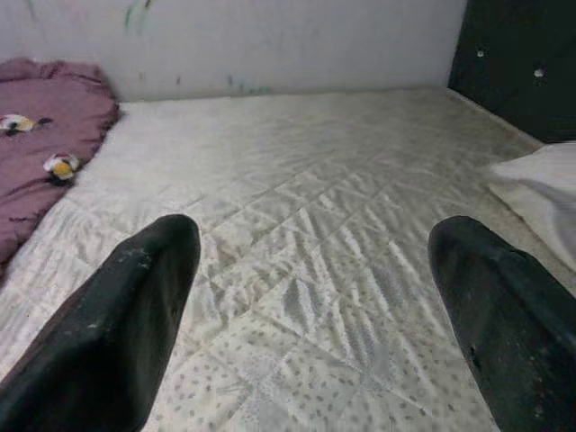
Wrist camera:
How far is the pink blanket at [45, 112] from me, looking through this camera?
103.9 cm from the camera.
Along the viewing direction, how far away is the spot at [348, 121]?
111.7 cm from the camera.
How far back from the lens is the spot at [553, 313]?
The depth is 6.0 cm.
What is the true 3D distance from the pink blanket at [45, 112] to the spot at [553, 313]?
That's roughly 126.6 cm.
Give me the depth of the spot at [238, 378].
45.9 cm or so.
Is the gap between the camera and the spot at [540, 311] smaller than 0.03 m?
No.
